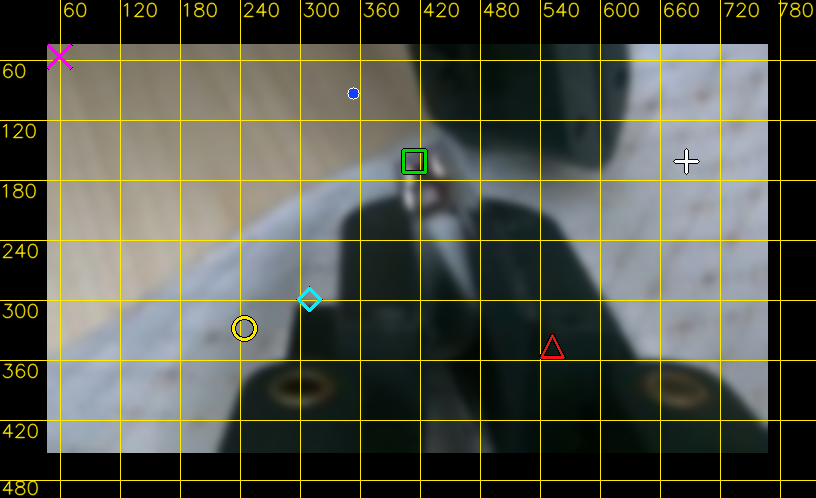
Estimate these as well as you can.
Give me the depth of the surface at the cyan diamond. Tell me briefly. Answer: 4.4 inches or so.
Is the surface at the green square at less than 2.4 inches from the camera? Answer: no
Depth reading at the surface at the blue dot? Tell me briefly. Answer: Roughly 4.9 inches.
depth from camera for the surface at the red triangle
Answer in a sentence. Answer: The surface at the red triangle sits about 2.6 inches away.
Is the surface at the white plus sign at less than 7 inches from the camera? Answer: yes
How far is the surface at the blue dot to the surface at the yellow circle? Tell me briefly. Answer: Somewhere around 1.6 inches.
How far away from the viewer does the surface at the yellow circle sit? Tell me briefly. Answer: Close to 4.4 inches.
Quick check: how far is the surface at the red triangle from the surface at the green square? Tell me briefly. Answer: 1.8 inches or so.
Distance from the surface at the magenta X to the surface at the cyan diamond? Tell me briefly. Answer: Roughly 2.5 inches in a straight line.
